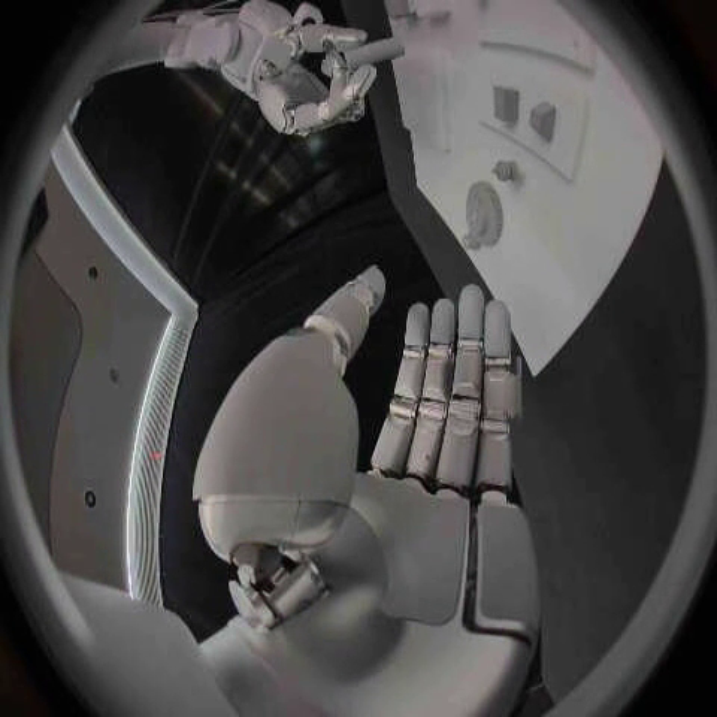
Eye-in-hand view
Question: Given the point at (454, 212) and the point at (496, 159), return the one farther from the camera.
Answer: point at (454, 212)

Question: Say whether the point at (302, 266) is located less than 0.8 m from the camera that shot this. True or false?
Answer: false

Question: In this picture, how far from the camera is the point at (271, 208)? [meters]
Answer: 1.050

Question: How far back from the lens is the point at (218, 229)? [meters]
Answer: 1.094

Question: Between the point at (389, 357) and the point at (344, 251), what's closest to the camera?
Answer: point at (389, 357)

Question: What's the spatial distance between the point at (389, 357) and the point at (271, 208)? [meters]
Answer: 1.041

Question: Distance between the point at (218, 229) and the point at (344, 251) please
[meters]
Answer: 0.946

